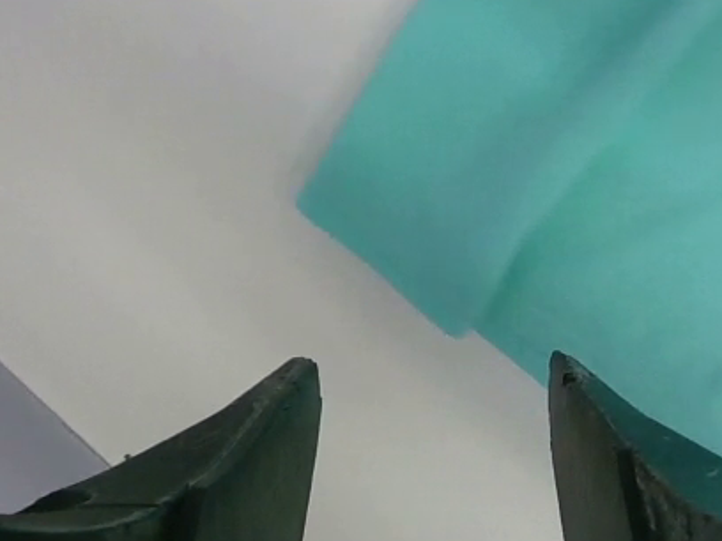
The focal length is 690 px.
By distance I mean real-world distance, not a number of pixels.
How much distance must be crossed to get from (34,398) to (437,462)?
0.265 metres

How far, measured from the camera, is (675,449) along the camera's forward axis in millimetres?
88

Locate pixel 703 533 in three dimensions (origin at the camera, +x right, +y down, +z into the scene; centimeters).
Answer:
(3.1, 2.4, 5.9)

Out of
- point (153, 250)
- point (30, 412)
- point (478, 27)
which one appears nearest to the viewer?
point (478, 27)

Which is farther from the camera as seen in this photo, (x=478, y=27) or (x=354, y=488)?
(x=354, y=488)

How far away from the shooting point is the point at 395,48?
29.0cm

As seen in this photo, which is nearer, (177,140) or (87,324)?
(177,140)

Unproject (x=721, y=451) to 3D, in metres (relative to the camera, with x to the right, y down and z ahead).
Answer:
(0.151, 0.076, 0.274)

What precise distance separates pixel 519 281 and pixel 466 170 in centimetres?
5.3

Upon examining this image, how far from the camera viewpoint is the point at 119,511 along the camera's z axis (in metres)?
0.070

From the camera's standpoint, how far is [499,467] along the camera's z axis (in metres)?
0.321

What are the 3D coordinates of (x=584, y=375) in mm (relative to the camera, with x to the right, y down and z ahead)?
(42, 20, 124)

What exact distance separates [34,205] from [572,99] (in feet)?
0.975

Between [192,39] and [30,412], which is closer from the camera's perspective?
[192,39]

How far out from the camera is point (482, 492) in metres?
0.329

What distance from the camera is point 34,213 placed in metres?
0.402

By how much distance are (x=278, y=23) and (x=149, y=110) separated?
0.084m

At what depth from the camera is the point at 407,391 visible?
13.05 inches

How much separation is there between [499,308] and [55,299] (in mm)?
261

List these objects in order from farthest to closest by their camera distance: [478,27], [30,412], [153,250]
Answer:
[30,412]
[153,250]
[478,27]

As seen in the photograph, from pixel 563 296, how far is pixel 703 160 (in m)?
0.077

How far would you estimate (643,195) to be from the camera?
0.262 metres

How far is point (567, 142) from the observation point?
0.883 ft
